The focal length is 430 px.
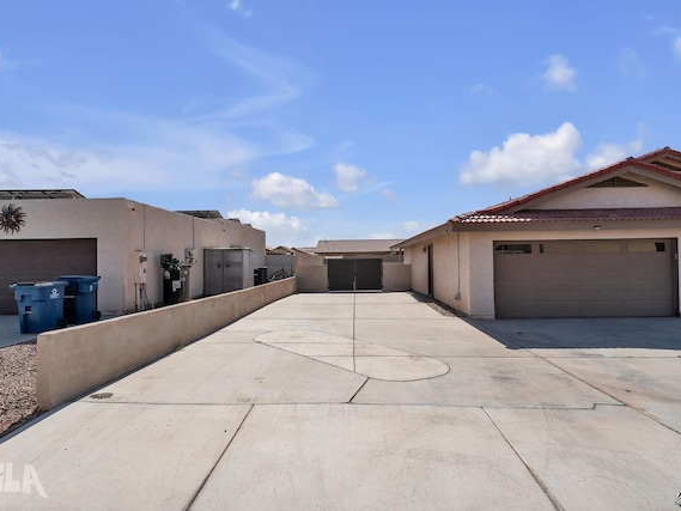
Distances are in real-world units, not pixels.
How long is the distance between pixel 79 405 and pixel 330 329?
633cm

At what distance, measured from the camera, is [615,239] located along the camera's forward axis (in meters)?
12.3

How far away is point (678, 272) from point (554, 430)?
35.5ft

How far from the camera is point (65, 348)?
5555 mm

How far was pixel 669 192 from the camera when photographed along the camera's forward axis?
12646 mm

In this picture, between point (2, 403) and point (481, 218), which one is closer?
point (2, 403)

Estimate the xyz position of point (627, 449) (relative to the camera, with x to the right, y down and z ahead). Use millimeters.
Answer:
(2739, 1849, 4015)

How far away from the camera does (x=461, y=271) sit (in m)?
13.5

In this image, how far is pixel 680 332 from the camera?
32.8 feet

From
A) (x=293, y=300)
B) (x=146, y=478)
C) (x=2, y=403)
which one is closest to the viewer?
(x=146, y=478)

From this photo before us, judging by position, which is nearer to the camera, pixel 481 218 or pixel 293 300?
pixel 481 218

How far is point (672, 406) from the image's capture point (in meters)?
5.16

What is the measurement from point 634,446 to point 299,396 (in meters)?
3.71

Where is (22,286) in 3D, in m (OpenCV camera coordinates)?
(-7.39, 0.73, 10.05)

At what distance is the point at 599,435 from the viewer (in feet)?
14.2

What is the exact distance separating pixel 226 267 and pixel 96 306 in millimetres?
7586

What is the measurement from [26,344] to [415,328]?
8.75m

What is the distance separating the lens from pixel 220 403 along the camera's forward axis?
537 centimetres

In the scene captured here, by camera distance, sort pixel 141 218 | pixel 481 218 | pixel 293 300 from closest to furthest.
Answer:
pixel 481 218, pixel 141 218, pixel 293 300

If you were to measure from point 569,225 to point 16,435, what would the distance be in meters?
12.3

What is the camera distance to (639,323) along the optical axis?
36.9 feet

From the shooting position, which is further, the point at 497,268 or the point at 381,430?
the point at 497,268

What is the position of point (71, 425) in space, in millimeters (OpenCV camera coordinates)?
(-2953, 1867, 4739)
